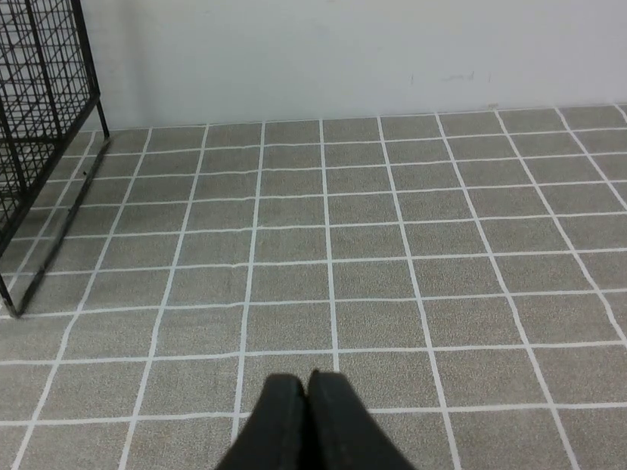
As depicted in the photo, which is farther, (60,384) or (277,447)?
(60,384)

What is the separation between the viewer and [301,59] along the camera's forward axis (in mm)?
547

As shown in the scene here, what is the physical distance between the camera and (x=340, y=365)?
347 mm

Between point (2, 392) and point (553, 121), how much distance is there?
1.432ft

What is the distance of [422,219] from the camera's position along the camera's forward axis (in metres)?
0.450

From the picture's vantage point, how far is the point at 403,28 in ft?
1.752

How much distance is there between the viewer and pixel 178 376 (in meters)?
0.345

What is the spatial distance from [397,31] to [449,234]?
18.7 cm

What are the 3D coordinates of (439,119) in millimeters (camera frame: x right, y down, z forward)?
(102, -93, 562)

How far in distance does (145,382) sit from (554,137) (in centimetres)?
35.7

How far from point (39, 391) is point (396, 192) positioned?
26.2 centimetres

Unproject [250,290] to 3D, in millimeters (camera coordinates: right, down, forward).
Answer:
(-37, 33, 399)

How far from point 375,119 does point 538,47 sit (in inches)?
5.33

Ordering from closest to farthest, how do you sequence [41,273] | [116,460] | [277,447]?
[277,447]
[116,460]
[41,273]

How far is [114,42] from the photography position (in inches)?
21.05

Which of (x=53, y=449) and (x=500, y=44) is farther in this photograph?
(x=500, y=44)

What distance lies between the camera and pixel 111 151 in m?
0.552

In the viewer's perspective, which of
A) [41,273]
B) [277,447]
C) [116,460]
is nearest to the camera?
[277,447]

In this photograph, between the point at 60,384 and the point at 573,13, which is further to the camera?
the point at 573,13

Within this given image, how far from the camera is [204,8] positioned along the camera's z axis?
520mm

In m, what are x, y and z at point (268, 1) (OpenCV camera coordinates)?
(-0.034, -0.175, 0.518)

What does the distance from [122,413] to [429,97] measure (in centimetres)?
36.5

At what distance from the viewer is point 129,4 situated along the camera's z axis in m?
0.516
